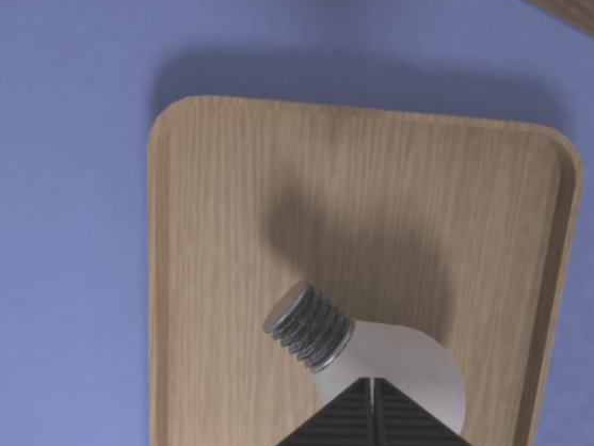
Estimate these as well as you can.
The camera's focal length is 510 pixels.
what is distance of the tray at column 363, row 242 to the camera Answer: 22.0 cm.
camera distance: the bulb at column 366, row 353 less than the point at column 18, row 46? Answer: Yep.
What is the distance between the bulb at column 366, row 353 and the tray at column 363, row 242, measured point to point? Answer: 5.1 cm.
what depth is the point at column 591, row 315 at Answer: 22.2 cm.
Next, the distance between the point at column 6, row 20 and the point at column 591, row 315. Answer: 27.5 cm.
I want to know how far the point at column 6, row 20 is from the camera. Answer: 21.5 cm.
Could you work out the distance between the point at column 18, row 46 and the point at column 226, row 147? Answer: 9.0 cm.
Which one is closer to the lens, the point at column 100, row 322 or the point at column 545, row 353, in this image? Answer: The point at column 545, row 353.
